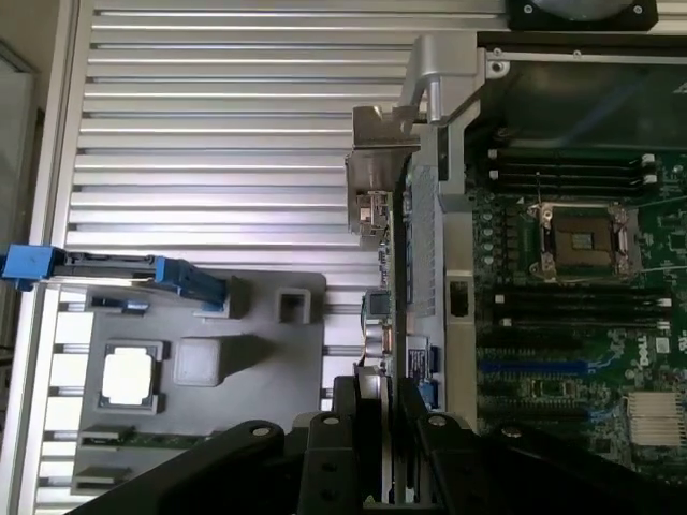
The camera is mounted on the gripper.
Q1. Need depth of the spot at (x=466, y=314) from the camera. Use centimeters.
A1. 23.5 centimeters

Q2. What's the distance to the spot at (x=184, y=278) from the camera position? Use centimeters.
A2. 28.1 centimeters

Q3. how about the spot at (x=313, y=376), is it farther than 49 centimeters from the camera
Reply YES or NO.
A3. NO

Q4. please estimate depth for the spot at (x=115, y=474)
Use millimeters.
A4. 361 millimeters

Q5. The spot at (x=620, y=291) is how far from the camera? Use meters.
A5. 0.382 meters

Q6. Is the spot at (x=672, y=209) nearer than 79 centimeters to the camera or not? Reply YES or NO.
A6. YES

